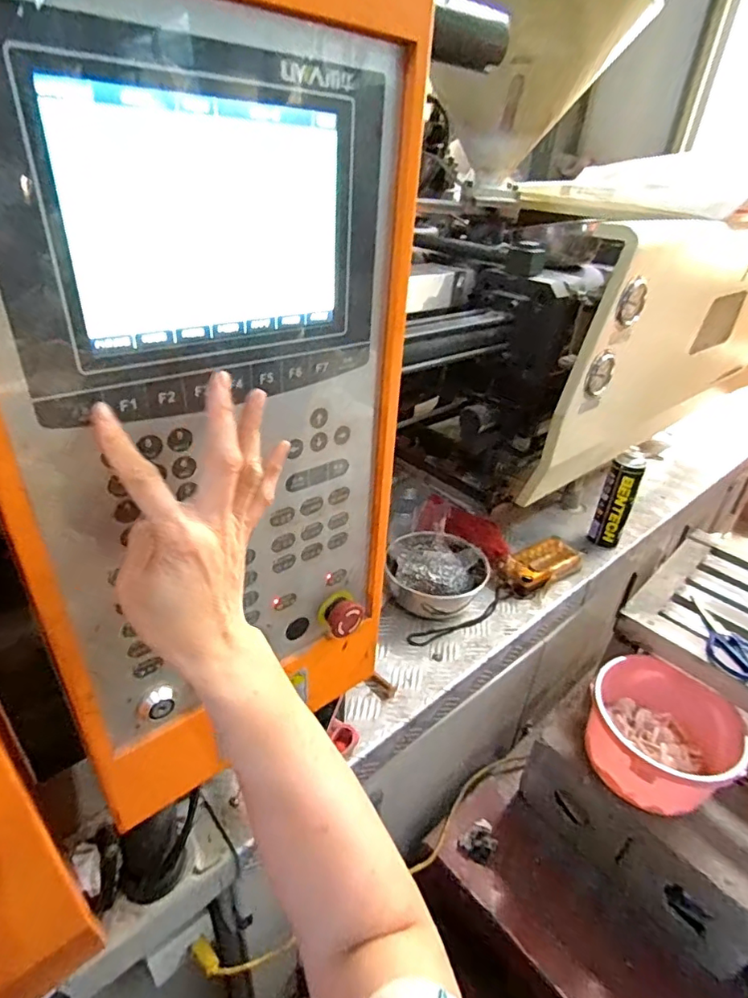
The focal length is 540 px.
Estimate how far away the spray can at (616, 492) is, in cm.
110.5
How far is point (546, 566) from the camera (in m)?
1.02
